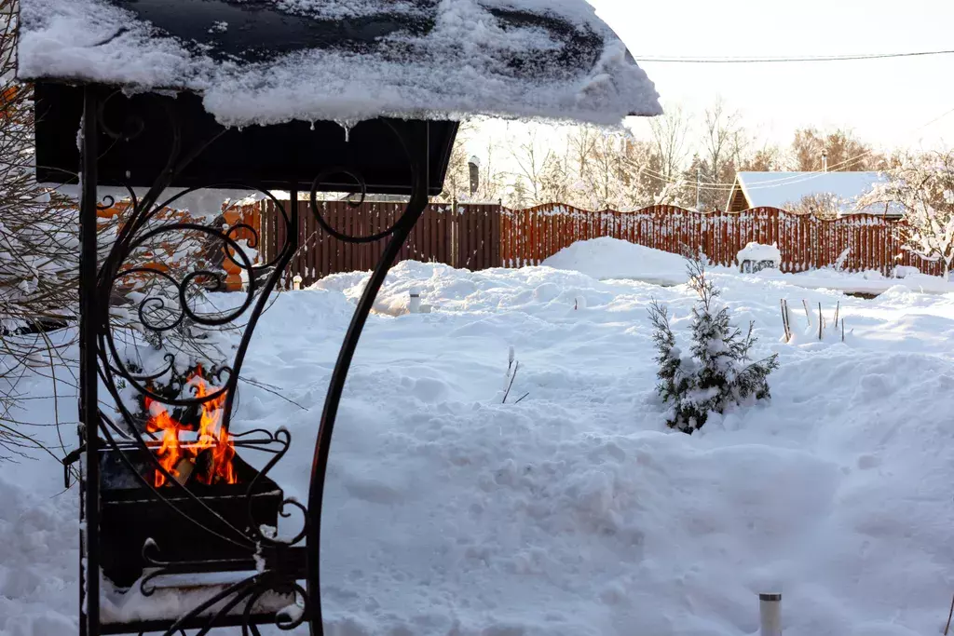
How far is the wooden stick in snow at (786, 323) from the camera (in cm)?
753.5
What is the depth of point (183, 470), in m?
3.06
